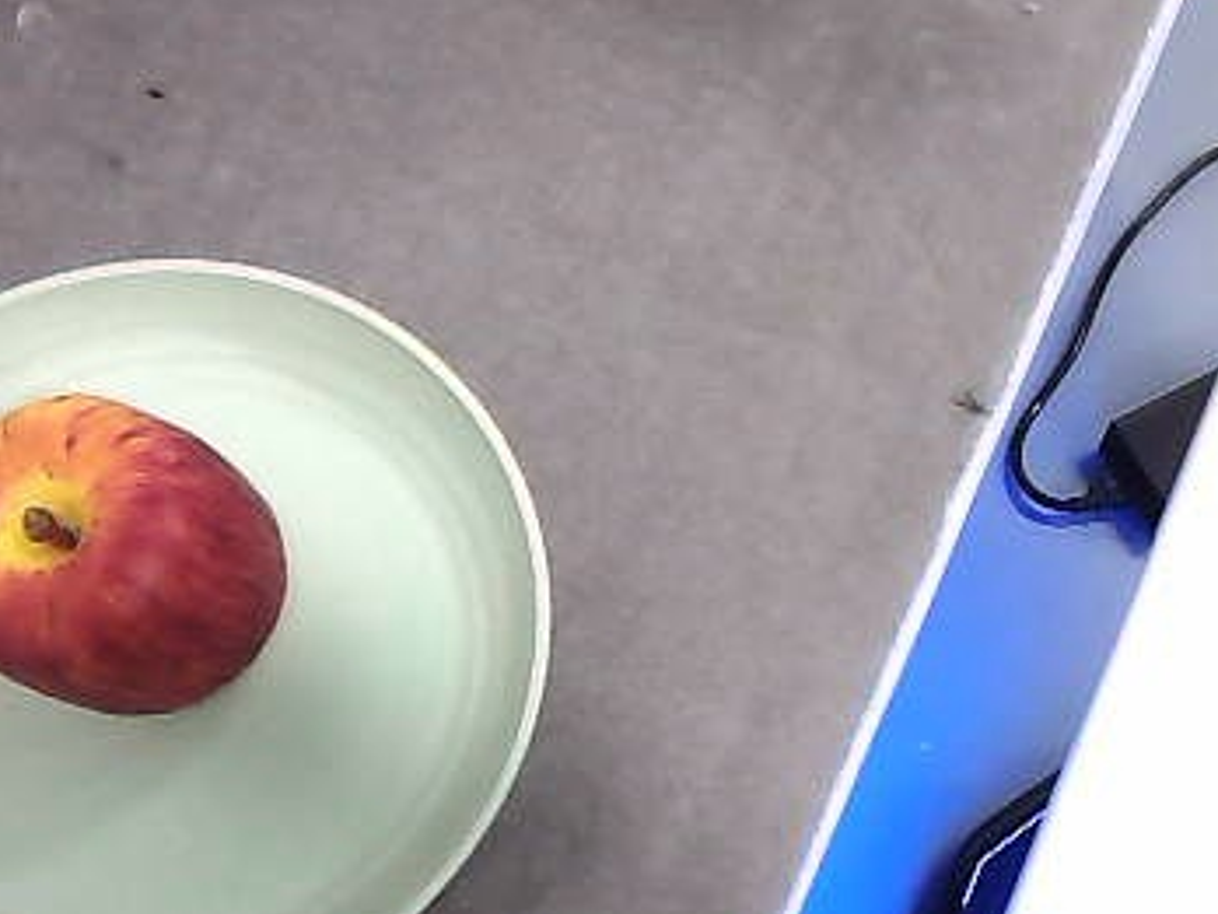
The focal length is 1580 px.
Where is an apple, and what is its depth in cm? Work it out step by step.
Position in the image: (110, 558)
Opposite edges: (42, 690), (173, 427)
Size in the image = sqrt((173 - 42)^2 + (690 - 427)^2) = 294 px
Physical size: about 6.7 cm
Distance from the camera = focal length * physical size / size in the image = 1580 * 6.7 / 294 = 36.0 cm
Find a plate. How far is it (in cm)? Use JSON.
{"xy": [295, 796], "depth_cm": 39.8}
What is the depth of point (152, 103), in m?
0.452
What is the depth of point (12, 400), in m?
0.419
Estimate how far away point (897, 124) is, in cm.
45.2
